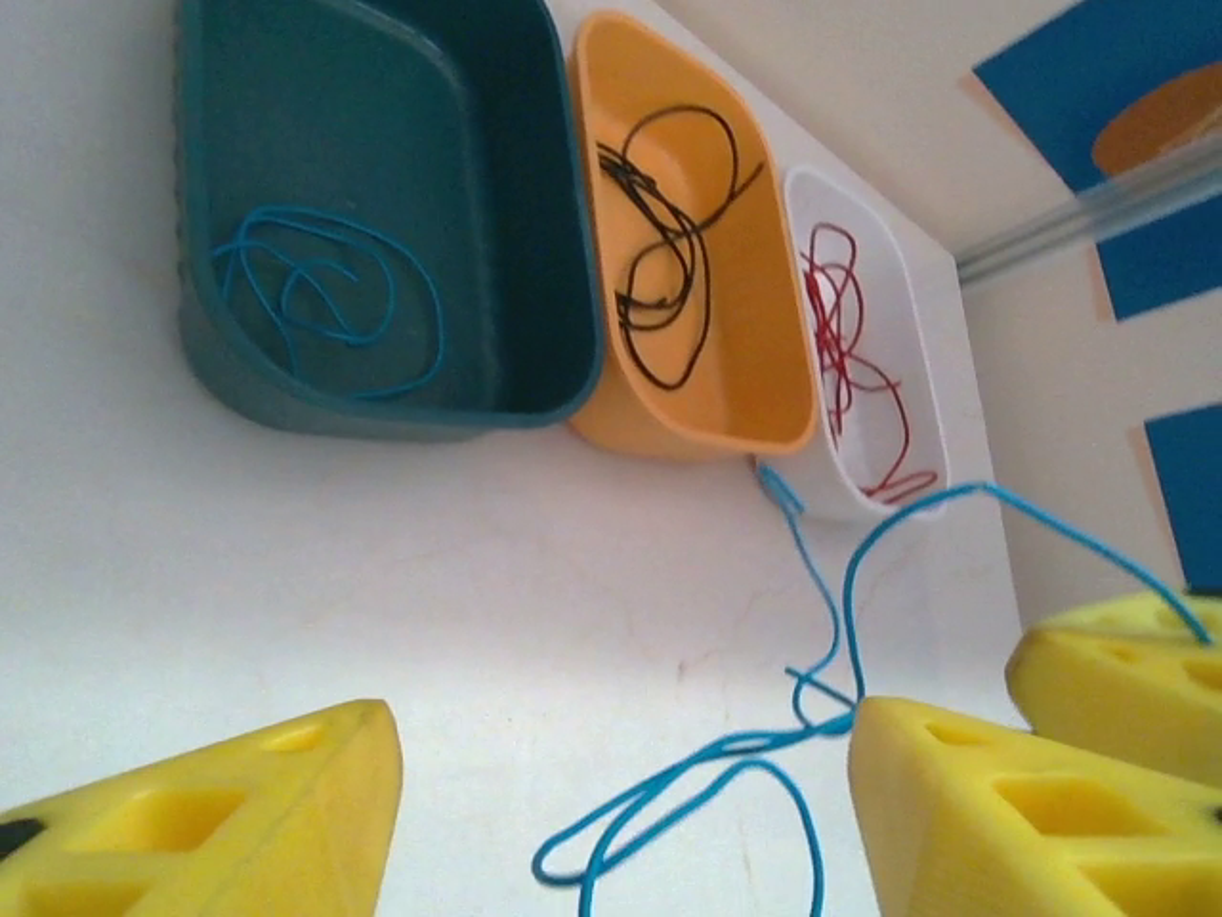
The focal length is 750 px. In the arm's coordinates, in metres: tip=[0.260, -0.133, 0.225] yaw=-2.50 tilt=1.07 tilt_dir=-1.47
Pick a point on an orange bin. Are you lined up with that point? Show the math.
Orange bin: at (755, 325)
Going straight down, the gripper lands at: (171, 760)
Offset right in the picture ≈ 0.267 m
Offset up in the picture ≈ 0.254 m
Picture right, in the arm's axes = (cos(yaw), sin(yaw)) = (cos(-2.50), sin(-2.50)) = (-0.801, -0.598)
Picture up, in the arm's axes = (-sin(yaw), cos(yaw)) = (0.598, -0.801)
Move = offset right × picture right + offset up × picture up = 0.267 × (-0.801, -0.598) + 0.254 × (0.598, -0.801) = (-0.062, -0.363) m
New position = tip + move = (0.260, -0.133) + (-0.062, -0.363) = (0.198, -0.496) m
Length of the move = √((-0.062)² + (-0.363)²) = 0.368 m
Lined up (within 0.02 m)? 0.368 ≥ 0.02, so no
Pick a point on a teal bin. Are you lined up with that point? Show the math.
Teal bin: at (526, 191)
Going straight down, the gripper lands at: (171, 760)
Offset right in the picture ≈ 0.093 m
Offset up in the picture ≈ 0.254 m
Picture right, in the arm's axes = (cos(yaw), sin(yaw)) = (cos(-2.50), sin(-2.50)) = (-0.801, -0.598)
Picture up, in the arm's axes = (-sin(yaw), cos(yaw)) = (0.598, -0.801)
Move = offset right × picture right + offset up × picture up = 0.093 × (-0.801, -0.598) + 0.254 × (0.598, -0.801) = (0.077, -0.259) m
New position = tip + move = (0.260, -0.133) + (0.077, -0.259) = (0.337, -0.392) m
Length of the move = √(0.077² + (-0.259)²) = 0.270 m
Lined up (within 0.02 m)? 0.270 ≥ 0.02, so no
